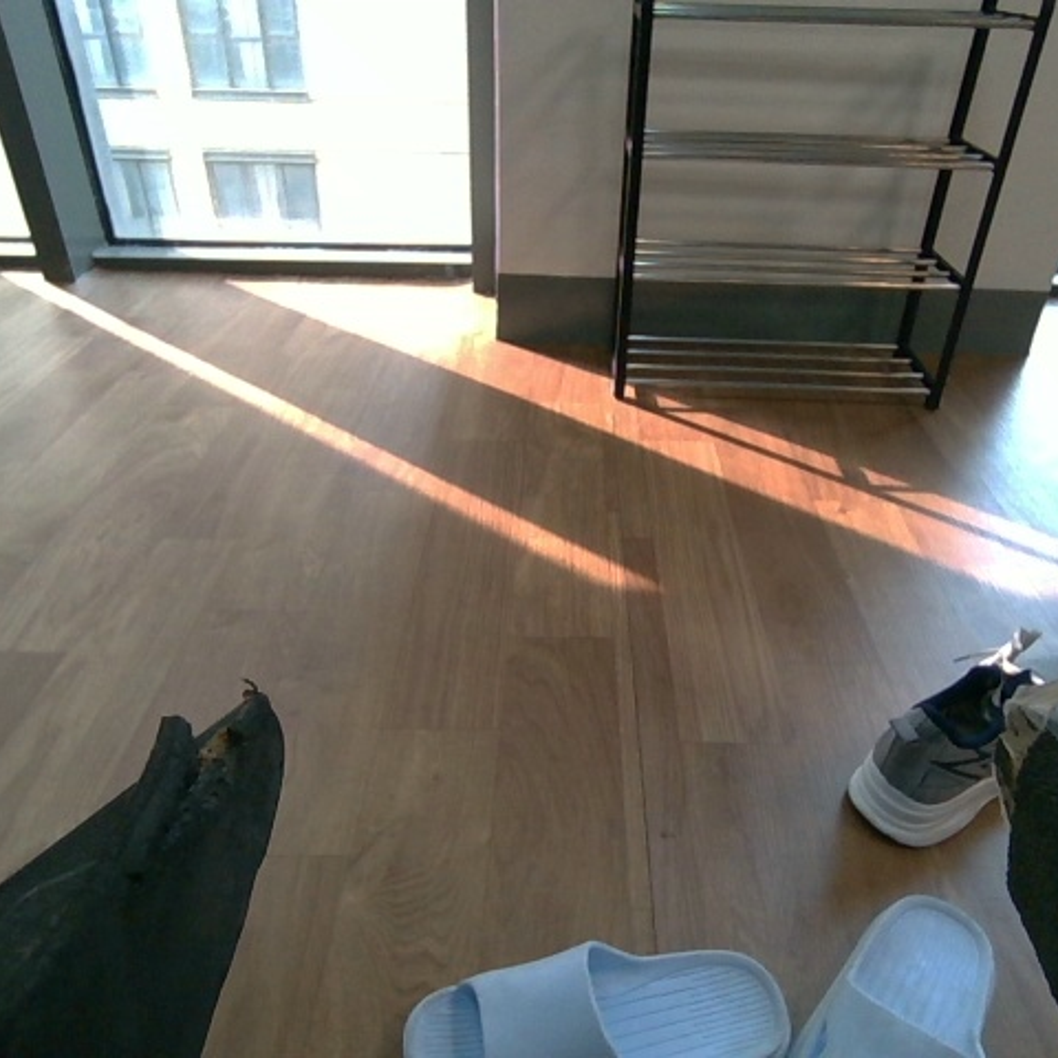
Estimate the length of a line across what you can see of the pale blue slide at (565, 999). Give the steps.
Physical span ~ 22.0 cm
Edges: (424, 999), (783, 999)
Span in the image = 783 - 424 = 359 px
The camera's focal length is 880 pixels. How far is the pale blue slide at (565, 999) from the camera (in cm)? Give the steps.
Depth = focal length * physical span / span in the image = 880 * 22.0 / 359 = 53.9 cm
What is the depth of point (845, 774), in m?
0.711
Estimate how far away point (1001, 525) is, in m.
1.004
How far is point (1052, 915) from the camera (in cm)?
8.8
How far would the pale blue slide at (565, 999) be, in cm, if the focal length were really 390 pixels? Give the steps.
Depth = focal length * physical span / span in the image = 390 * 22.0 / 359 = 23.9 cm
